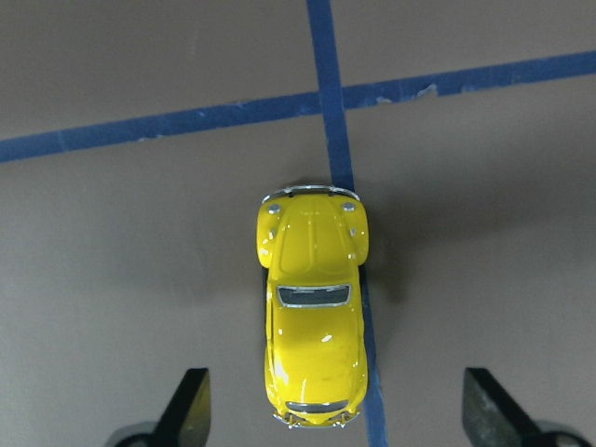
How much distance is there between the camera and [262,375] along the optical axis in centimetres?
20.1

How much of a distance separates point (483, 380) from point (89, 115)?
18.0cm

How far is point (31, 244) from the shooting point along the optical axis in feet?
0.627

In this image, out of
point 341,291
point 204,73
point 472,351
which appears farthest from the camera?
point 472,351

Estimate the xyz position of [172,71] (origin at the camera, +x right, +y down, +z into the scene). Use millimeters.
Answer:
(-53, -64, 180)

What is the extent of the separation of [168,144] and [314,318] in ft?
0.314

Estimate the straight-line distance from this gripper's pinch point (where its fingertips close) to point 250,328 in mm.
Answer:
52

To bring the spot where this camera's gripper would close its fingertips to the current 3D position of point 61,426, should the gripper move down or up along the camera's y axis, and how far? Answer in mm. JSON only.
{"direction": "down", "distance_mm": 39}

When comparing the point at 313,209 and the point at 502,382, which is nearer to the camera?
the point at 313,209

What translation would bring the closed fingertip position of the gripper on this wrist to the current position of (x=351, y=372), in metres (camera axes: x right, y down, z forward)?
(0.007, -0.002, 0.001)

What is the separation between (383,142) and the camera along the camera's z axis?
0.185 meters

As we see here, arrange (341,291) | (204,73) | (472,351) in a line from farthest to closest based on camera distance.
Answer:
(472,351), (204,73), (341,291)

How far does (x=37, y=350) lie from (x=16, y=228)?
0.188ft

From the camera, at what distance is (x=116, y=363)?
20.0 cm

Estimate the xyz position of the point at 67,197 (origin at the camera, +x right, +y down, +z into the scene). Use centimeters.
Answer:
(-10.1, -1.2, 18.8)

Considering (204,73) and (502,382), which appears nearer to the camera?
(204,73)

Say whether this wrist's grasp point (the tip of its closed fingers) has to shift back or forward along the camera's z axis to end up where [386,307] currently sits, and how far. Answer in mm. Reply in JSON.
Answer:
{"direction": "forward", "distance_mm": 36}

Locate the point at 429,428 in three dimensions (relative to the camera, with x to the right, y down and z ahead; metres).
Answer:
(0.062, 0.097, 0.206)

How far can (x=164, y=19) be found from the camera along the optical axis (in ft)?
0.579

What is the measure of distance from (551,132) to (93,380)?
233mm

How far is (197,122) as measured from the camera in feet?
0.600

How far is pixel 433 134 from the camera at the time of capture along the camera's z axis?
184 millimetres

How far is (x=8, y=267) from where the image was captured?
0.193 m

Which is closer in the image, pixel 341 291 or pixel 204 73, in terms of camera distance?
pixel 341 291

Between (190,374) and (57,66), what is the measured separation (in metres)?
0.138

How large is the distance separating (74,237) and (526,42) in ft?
0.690

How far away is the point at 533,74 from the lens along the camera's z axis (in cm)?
18.0
